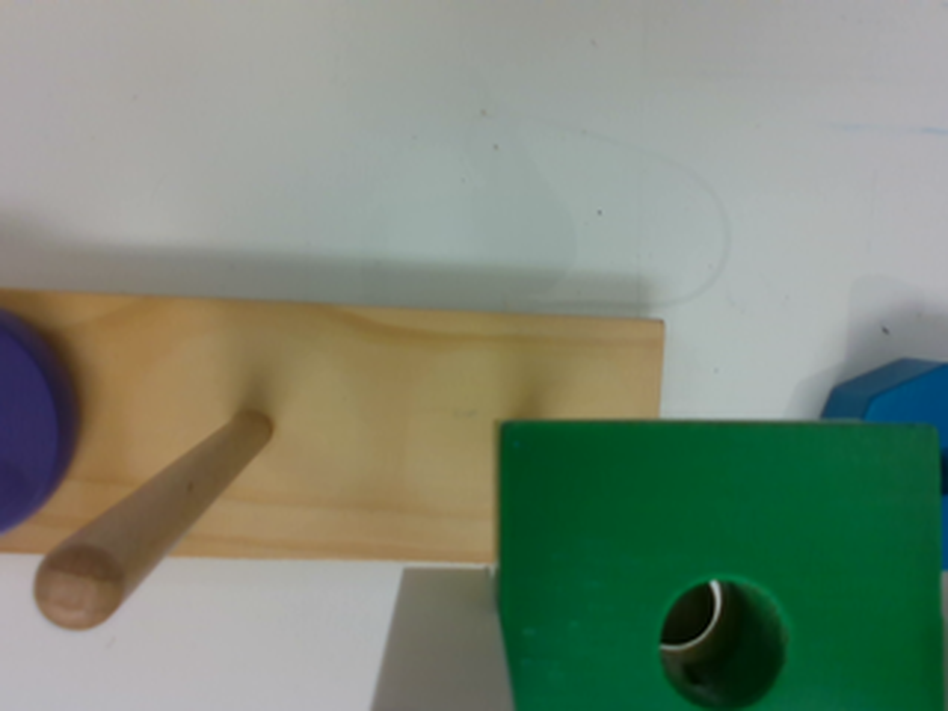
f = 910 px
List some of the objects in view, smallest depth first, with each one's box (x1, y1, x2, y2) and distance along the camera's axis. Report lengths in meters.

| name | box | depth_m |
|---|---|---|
| purple disc | [0, 311, 77, 530] | 0.280 |
| wooden peg board | [0, 290, 664, 563] | 0.306 |
| blue block | [824, 358, 948, 569] | 0.312 |

